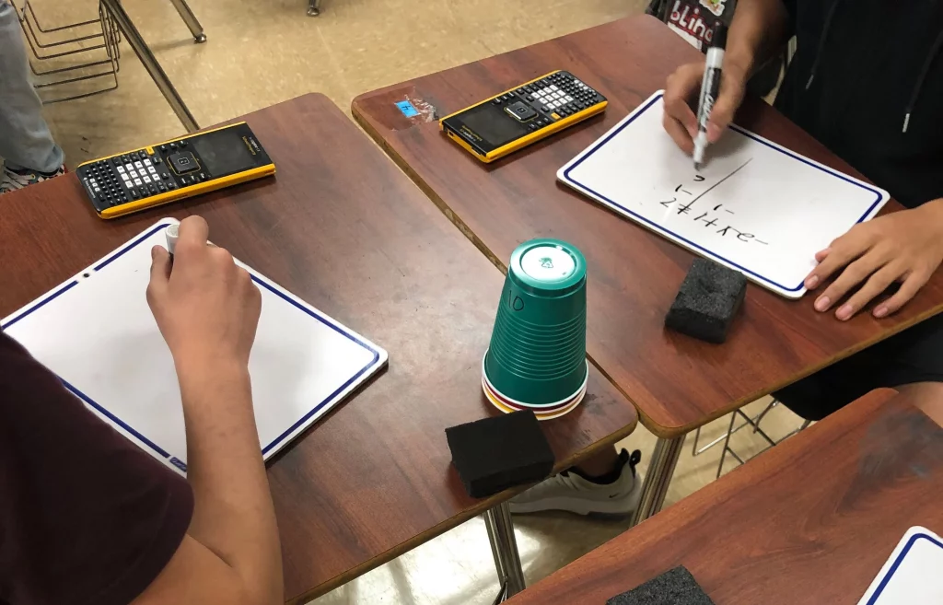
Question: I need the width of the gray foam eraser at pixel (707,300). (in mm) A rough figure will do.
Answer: 52 mm.

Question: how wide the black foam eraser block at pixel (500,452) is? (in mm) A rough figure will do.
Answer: 75 mm.

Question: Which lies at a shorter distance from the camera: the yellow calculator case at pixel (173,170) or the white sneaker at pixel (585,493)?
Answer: The yellow calculator case.

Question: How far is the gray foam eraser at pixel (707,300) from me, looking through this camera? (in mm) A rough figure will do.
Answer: 966 mm.

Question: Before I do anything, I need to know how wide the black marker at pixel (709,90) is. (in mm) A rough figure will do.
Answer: 17 mm.

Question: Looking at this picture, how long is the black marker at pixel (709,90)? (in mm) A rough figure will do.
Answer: 146 mm.

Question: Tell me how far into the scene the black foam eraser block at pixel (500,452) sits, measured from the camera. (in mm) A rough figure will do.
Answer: 869 mm.

